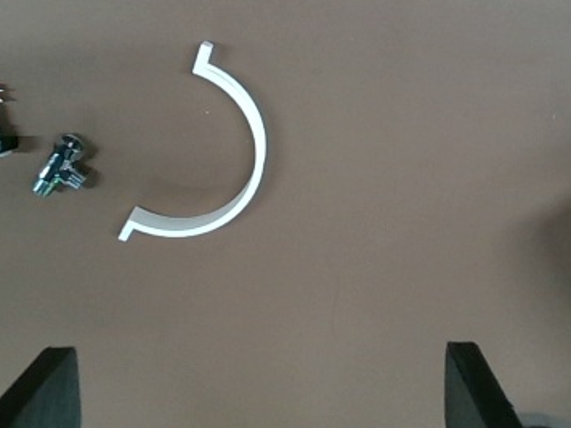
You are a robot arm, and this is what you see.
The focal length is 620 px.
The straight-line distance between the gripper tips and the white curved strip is 42.1 cm.
